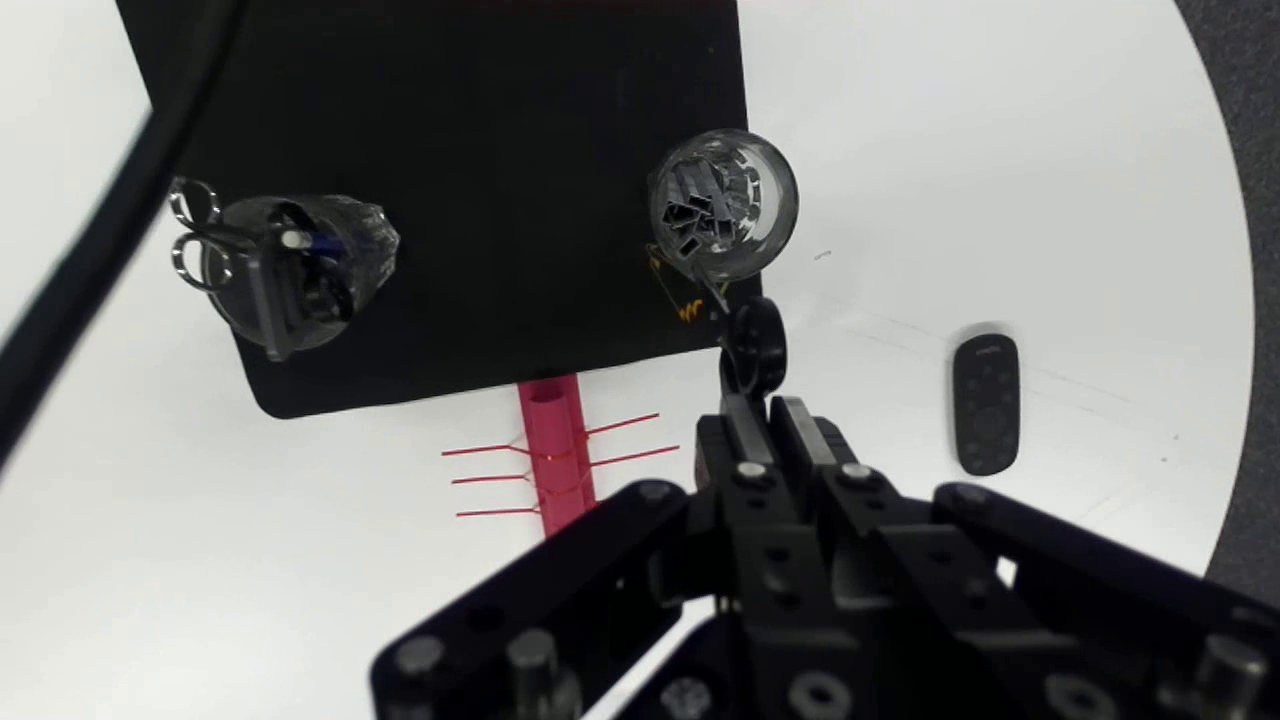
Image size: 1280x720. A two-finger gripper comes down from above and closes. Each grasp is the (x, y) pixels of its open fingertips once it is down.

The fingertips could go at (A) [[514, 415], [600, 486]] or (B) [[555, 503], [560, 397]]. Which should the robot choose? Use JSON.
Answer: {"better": "A", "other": "too_narrow"}

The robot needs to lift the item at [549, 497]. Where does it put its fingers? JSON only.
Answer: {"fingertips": [[510, 485], [602, 414]]}

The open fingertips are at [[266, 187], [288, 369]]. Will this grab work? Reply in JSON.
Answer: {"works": true}

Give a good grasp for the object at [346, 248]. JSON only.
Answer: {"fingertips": [[212, 199], [326, 359]]}

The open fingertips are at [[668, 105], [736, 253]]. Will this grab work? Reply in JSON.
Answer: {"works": false, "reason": "finger_hits_object"}

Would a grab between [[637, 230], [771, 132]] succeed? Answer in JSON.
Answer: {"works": true}

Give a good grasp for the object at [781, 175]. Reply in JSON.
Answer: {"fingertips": [[644, 242], [775, 139]]}

